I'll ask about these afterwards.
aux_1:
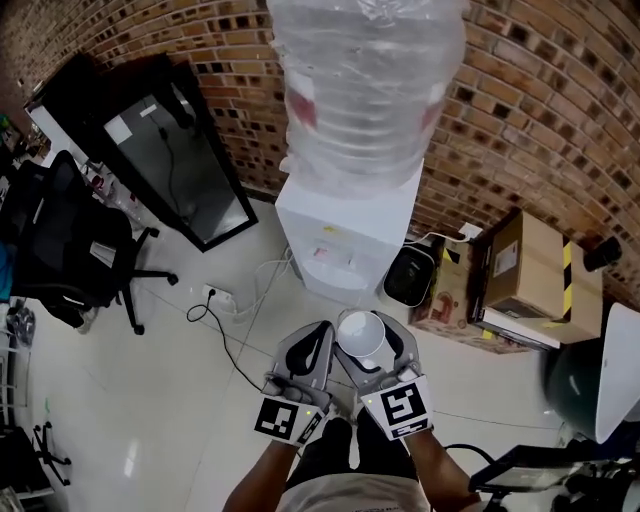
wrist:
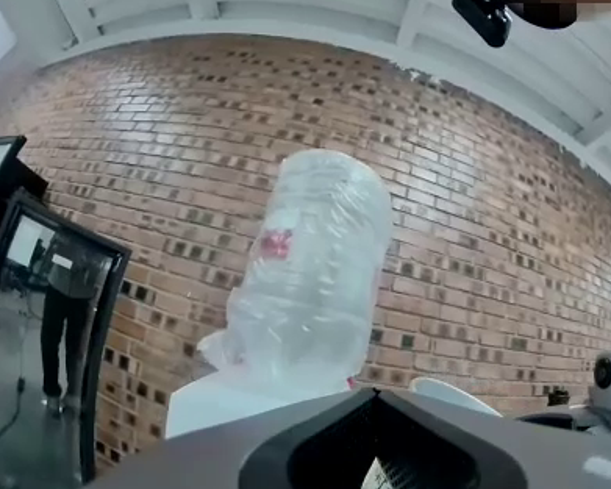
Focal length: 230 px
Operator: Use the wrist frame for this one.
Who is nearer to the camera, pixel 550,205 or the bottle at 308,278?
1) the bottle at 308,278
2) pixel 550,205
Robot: 1
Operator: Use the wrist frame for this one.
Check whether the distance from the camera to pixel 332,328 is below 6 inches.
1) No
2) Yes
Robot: 1
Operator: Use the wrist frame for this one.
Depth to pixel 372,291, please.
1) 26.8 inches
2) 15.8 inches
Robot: 2
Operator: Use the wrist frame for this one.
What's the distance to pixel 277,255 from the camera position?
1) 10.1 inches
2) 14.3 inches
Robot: 2
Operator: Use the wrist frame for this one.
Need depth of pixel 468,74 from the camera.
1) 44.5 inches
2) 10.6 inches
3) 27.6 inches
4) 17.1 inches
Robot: 1
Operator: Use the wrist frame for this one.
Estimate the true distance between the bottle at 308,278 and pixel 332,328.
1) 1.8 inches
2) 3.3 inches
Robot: 2
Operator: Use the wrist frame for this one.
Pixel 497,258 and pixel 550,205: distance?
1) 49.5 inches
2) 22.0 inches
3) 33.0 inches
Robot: 2
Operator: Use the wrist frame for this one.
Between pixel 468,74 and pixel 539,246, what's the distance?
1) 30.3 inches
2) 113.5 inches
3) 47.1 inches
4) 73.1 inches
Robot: 3
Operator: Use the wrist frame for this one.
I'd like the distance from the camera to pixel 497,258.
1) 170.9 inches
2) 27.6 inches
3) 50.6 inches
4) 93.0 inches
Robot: 2
